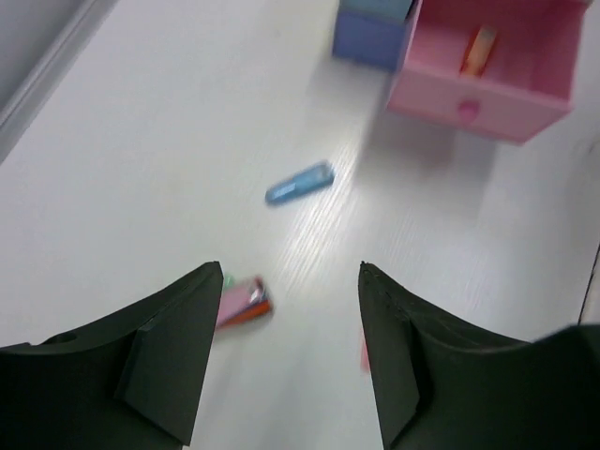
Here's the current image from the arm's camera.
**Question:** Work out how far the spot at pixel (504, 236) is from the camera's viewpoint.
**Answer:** 44.1cm

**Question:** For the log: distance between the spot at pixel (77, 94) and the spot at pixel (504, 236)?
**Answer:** 55.9cm

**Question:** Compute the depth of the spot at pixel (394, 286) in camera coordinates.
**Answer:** 11.4cm

